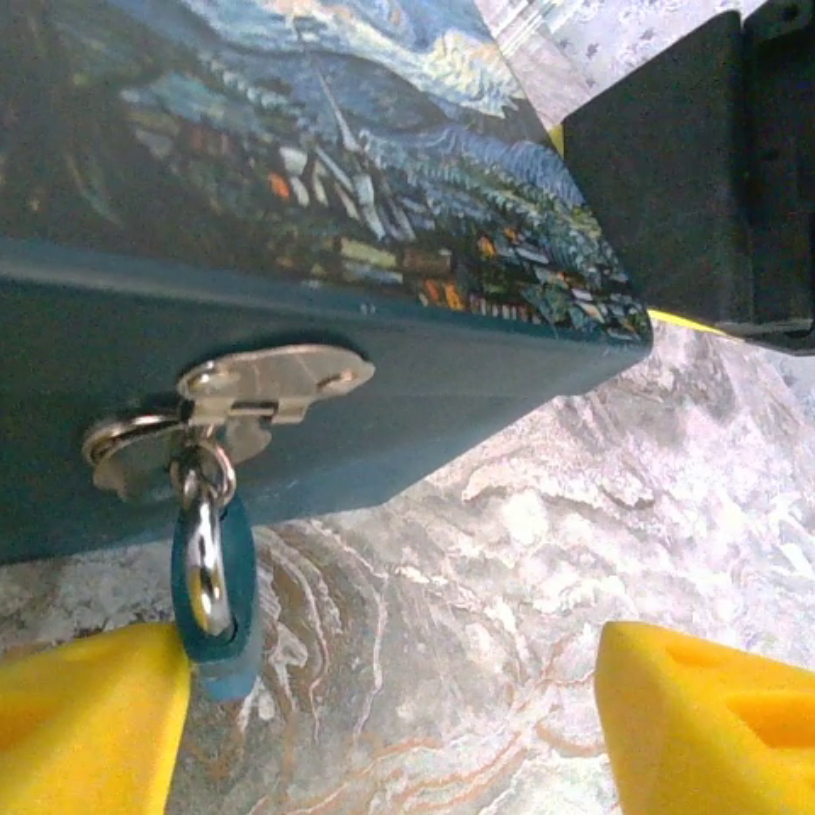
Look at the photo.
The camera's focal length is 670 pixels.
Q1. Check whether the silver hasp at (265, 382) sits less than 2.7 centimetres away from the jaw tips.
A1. no

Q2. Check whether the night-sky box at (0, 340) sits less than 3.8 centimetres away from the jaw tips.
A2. no

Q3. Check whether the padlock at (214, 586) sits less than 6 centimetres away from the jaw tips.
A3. yes

